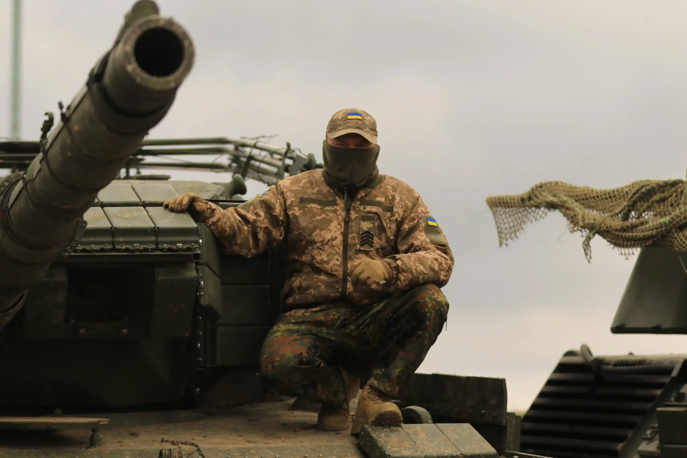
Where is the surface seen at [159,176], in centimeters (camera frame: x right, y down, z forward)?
(-131, -37, 841)

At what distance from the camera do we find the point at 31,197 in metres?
4.61

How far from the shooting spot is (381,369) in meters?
6.91

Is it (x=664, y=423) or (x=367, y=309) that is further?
(x=664, y=423)

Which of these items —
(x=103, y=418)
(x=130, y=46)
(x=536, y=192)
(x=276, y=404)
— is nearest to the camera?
(x=130, y=46)

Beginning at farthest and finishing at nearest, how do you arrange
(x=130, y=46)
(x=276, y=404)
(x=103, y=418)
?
(x=276, y=404)
(x=103, y=418)
(x=130, y=46)

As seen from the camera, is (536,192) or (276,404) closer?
(276,404)

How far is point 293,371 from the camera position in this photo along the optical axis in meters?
6.79

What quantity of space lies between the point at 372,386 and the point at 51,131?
2.95 m

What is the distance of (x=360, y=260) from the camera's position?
6.82 meters

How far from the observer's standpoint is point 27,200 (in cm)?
466

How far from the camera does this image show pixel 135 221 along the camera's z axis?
21.9ft

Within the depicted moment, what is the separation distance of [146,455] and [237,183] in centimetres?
273

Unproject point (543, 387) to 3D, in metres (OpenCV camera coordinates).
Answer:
(1.93, 1.53, 11.34)

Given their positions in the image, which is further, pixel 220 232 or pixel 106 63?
pixel 220 232

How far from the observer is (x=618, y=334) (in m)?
11.6

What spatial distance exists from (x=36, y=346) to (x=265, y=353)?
1.35m

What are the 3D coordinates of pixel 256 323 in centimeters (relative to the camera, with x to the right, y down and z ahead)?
(-55, 59, 741)

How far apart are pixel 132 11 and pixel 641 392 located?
7587 millimetres

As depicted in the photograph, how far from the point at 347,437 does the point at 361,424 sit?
0.13 m

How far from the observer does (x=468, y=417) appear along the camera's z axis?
8.21 metres

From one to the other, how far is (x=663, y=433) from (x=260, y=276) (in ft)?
11.2

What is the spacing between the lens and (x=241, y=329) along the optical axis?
7.33 m
